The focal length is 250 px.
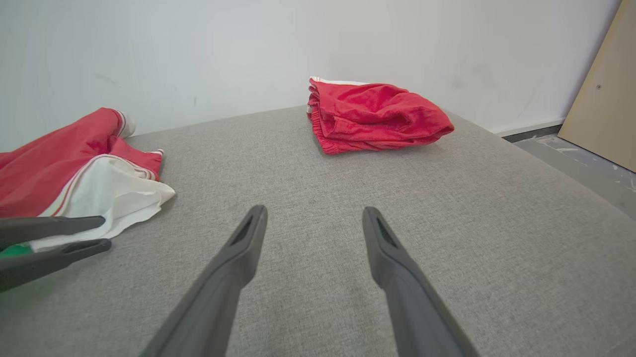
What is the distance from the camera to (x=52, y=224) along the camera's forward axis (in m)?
0.184

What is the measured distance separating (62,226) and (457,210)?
1.076ft

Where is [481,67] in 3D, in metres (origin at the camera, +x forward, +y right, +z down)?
(0.717, 0.492, -0.335)

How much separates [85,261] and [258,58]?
1.622 ft

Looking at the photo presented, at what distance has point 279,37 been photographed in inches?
20.93

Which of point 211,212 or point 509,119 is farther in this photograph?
point 509,119

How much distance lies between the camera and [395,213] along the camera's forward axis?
0.209 meters

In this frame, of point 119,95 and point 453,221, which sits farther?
point 119,95

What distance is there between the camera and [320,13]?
20.68 inches

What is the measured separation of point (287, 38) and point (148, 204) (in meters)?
0.470

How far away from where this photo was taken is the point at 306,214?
212 millimetres

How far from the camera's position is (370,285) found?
0.166 meters

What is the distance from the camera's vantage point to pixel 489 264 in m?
0.174

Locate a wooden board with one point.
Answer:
(605, 89)

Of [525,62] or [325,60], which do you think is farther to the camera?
[525,62]

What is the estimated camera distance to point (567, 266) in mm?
170

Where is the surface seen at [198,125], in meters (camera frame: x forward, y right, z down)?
(0.398, -0.192, -0.088)

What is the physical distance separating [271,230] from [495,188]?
8.35 inches
